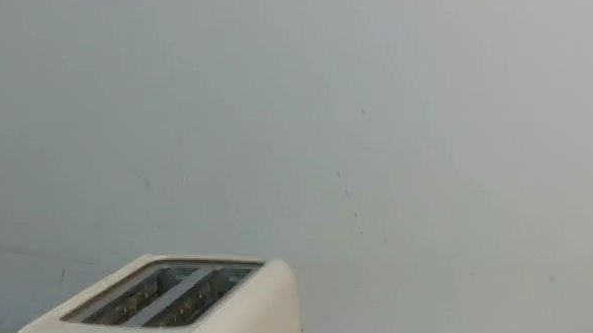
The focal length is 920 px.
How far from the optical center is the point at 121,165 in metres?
0.911

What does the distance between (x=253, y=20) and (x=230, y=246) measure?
215 mm

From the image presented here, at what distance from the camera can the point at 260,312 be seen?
59.8 centimetres

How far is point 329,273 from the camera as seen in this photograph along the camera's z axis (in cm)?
86.1

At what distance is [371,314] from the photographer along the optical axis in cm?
85.5

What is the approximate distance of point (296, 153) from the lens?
0.849 meters

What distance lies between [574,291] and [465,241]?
103 millimetres

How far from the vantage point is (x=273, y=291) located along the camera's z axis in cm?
62.5

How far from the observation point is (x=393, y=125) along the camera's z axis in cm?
81.5

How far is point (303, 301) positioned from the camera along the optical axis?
0.874 metres

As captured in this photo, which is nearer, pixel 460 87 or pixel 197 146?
pixel 460 87

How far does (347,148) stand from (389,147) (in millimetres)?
39

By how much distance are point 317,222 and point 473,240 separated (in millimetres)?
144

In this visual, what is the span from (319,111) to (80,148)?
0.829ft

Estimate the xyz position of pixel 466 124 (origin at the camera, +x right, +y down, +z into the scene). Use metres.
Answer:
(0.146, -0.036, 0.795)

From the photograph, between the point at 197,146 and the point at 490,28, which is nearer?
the point at 490,28

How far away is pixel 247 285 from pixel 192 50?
0.316m

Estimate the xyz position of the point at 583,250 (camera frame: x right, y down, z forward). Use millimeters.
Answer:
(245, 72, 783)

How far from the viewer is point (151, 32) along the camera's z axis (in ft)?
2.865

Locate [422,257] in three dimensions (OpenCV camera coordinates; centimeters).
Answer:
(11.4, 8.2, 82.9)
